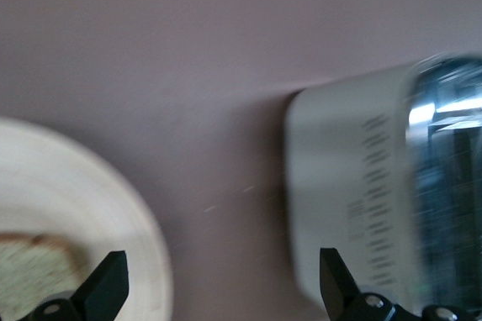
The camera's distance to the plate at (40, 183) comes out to 9.7 in.
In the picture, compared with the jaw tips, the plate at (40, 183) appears higher.
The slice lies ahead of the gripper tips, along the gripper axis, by 3.4 in.
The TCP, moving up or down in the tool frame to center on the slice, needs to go 2.2 in down.
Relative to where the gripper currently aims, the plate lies 5.7 in to the left and 0.5 in up.
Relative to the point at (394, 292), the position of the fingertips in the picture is higher.
